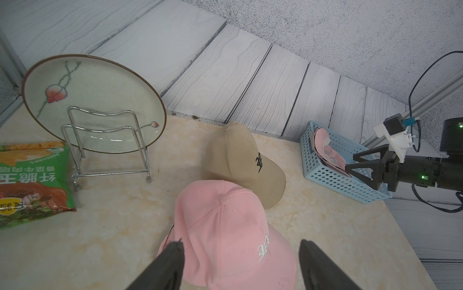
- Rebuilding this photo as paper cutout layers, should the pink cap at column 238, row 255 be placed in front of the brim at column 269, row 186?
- yes
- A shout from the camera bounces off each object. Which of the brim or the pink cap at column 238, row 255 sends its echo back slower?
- the brim
